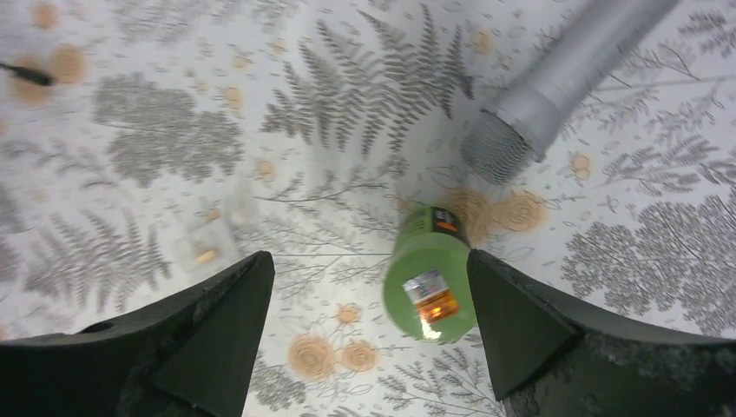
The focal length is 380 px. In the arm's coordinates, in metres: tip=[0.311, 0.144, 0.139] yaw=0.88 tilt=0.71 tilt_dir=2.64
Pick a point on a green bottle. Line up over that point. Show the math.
Green bottle: pixel (428, 300)
Spot straight below the gripper: (400, 204)
Gap right in the picture ≈ 0.023 m
Gap up in the picture ≈ -0.028 m
Picture right, in the arm's axes = (cos(yaw), sin(yaw)) = (cos(0.88), sin(0.88)) = (0.637, 0.771)
Picture up, in the arm's axes = (-sin(yaw), cos(yaw)) = (-0.771, 0.637)
Move = gap right × picture right + gap up × picture up = 0.023 × (0.637, 0.771) + (-0.028) × (-0.771, 0.637) = (0.036, 0.000) m
Goal = tip + move = (0.311, 0.144) + (0.036, 0.000) = (0.347, 0.144) m
Distance to move = √(0.036² + 0.000²) = 0.036 m
Lined up before the move (within 0.02 m)? 0.036 ≥ 0.02, so no
